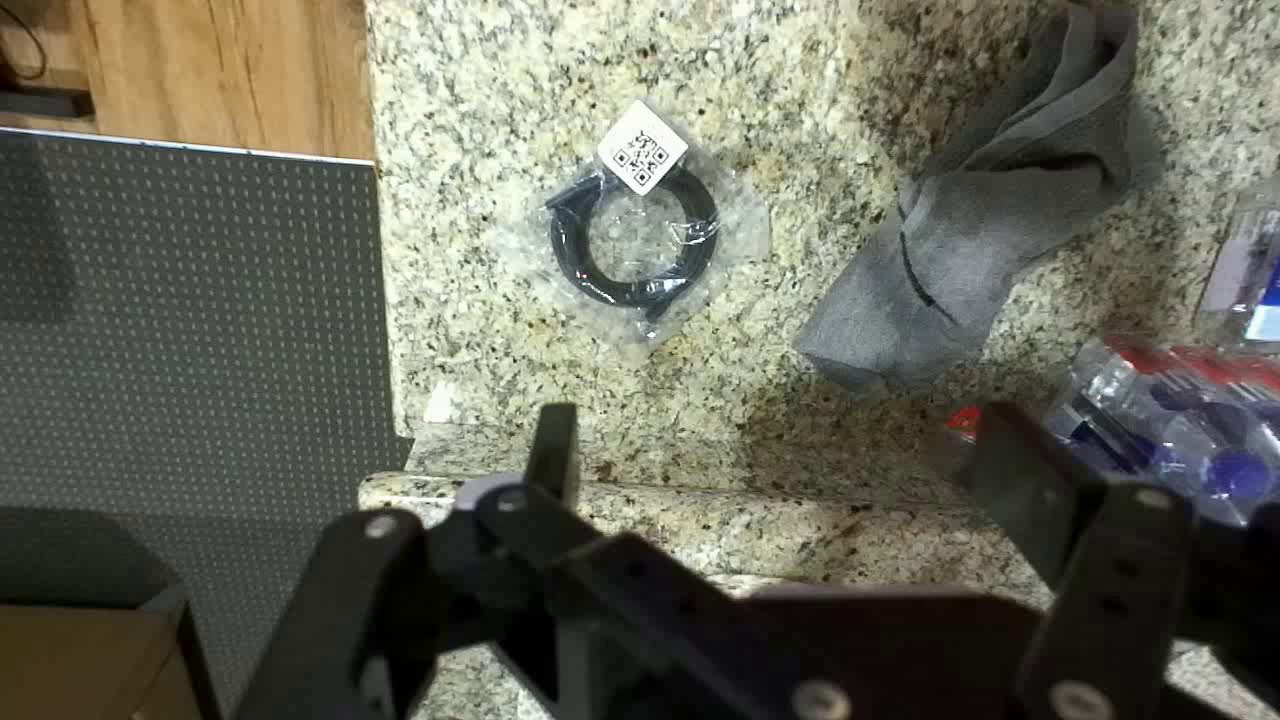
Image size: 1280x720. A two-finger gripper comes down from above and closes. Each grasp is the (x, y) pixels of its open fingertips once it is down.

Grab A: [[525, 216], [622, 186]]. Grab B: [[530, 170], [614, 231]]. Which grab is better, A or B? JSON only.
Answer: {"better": "B", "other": "finger_hits_object"}

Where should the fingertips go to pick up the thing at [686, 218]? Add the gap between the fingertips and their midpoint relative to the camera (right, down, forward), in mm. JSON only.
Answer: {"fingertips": [[621, 208], [699, 128]], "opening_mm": 86, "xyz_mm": [12, -148, 565]}

